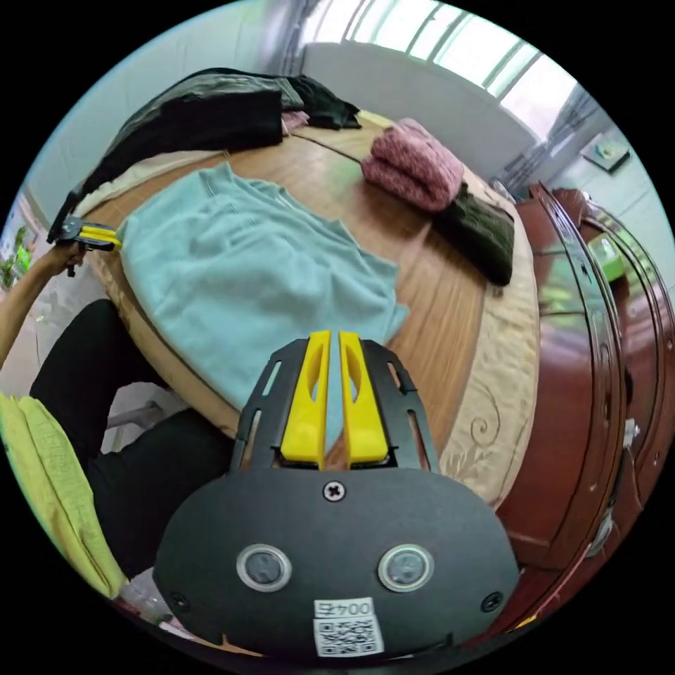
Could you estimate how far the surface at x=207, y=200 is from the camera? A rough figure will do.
The distance from the camera to the surface at x=207, y=200 is 32 centimeters.
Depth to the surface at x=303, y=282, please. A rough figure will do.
The distance from the camera to the surface at x=303, y=282 comes out to 30 centimeters.
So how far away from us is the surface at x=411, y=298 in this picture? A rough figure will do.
The range from the camera to the surface at x=411, y=298 is 40 centimeters.
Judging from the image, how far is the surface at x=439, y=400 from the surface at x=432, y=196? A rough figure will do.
Taking depth into account, the surface at x=439, y=400 and the surface at x=432, y=196 are 53 centimeters apart.
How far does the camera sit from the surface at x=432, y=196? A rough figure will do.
Along the camera's viewing axis, the surface at x=432, y=196 is 42 centimeters out.
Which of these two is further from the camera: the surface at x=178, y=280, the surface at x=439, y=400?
In this photo, of the surface at x=178, y=280 and the surface at x=439, y=400, the more distant one is the surface at x=439, y=400.
